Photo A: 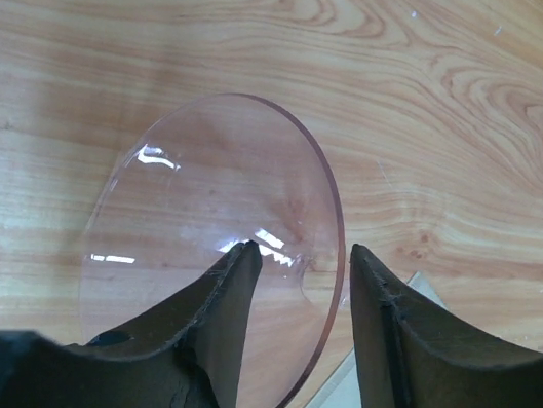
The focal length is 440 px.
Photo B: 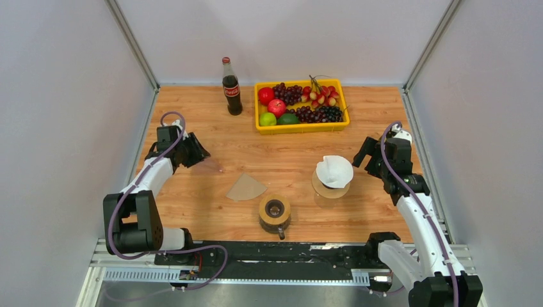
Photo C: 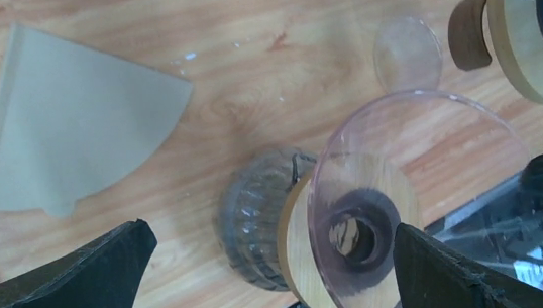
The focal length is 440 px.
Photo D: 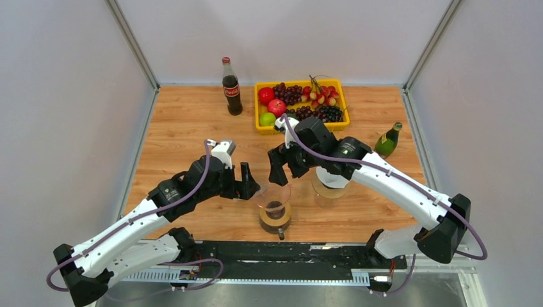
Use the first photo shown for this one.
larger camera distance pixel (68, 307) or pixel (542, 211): pixel (542, 211)
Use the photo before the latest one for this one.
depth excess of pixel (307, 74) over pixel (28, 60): 91 mm
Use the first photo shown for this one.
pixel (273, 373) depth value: 240 mm
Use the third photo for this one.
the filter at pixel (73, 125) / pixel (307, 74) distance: 183 mm
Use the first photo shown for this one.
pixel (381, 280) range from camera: 106 mm
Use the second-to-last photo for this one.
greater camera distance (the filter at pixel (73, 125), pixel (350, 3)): pixel (350, 3)
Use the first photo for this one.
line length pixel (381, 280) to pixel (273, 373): 155 mm
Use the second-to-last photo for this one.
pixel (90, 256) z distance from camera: 104 mm
